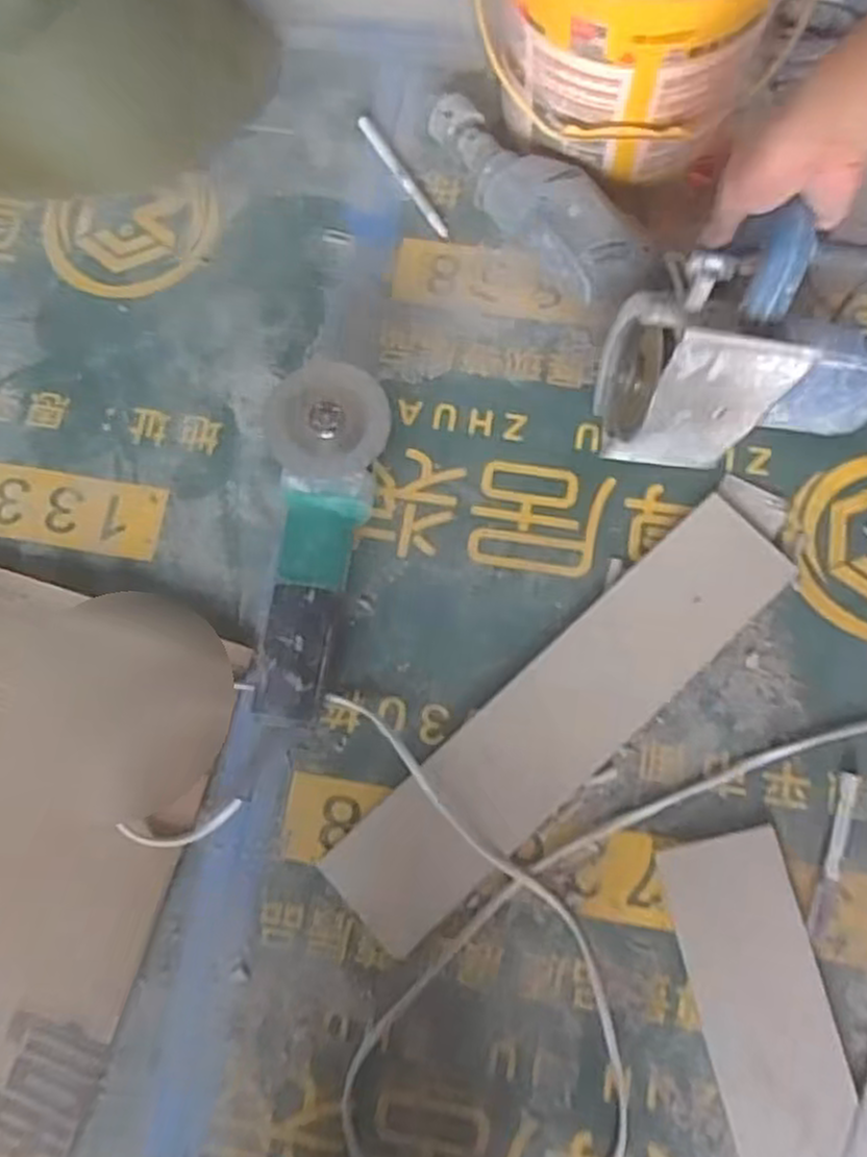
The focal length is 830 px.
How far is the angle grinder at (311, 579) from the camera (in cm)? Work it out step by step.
Opposite edges: (327, 360), (300, 743)
Actual size ≈ 29.8 cm
Size in pixels = sqrt((327 - 300)^2 + (743 - 360)^2) = 384 px
Distance = focal length * actual size / size in pixels = 830 * 29.8 / 384 = 64.4 cm
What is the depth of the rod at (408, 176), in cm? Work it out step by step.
Opposite edges: (359, 115), (449, 238)
Actual size ≈ 14.3 cm
Size in pixels = sqrt((449 - 359)^2 + (238 - 115)^2) = 152 px
Distance = focal length * actual size / size in pixels = 830 * 14.3 / 152 = 78.1 cm
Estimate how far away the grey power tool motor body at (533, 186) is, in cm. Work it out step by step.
Opposite edges: (441, 96), (669, 286)
Actual size ≈ 26.6 cm
Size in pixels = sqrt((669 - 441)^2 + (286 - 96)^2) = 297 px
Distance = focal length * actual size / size in pixels = 830 * 26.6 / 297 = 74.3 cm
